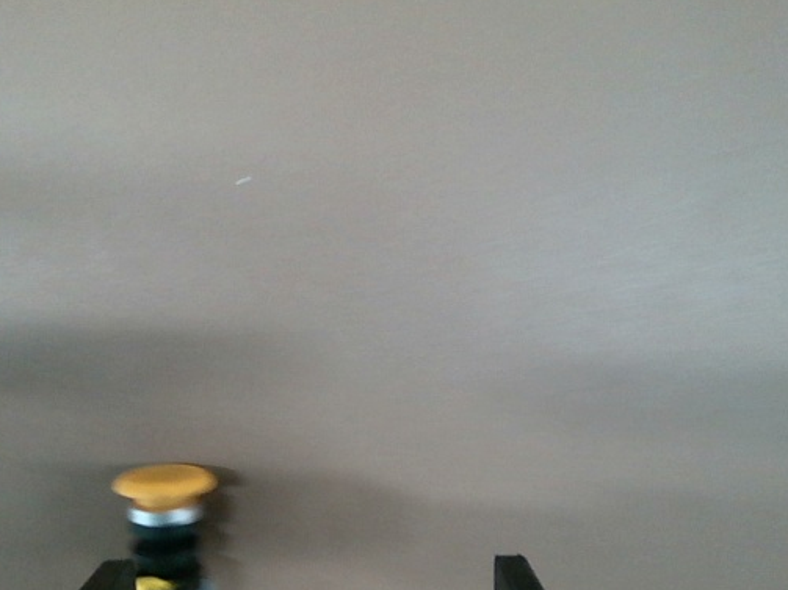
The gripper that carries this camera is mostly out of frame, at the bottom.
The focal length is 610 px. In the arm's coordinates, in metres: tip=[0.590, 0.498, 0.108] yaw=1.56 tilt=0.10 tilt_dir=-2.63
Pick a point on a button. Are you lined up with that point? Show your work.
Button: at (166, 559)
Going straight down, the gripper lands at: (341, 469)
Gap right in the picture ≈ -0.076 m
Gap up in the picture ≈ -0.036 m
Picture right, in the arm's axes = (cos(yaw), sin(yaw)) = (cos(1.56), sin(1.56)) = (0.011, 1.000)
Picture up, in the arm's axes = (-sin(yaw), cos(yaw)) = (-1.000, 0.011)
Move = gap right × picture right + gap up × picture up = -0.076 × (0.011, 1.000) + (-0.036) × (-1.000, 0.011) = (0.035, -0.076) m
Goal = tip + move = (0.590, 0.498) + (0.035, -0.076) = (0.625, 0.422) m
Distance to move = √(0.035² + (-0.076)²) = 0.084 m
Lined up (within 0.02 m)? 0.084 ≥ 0.02, so no
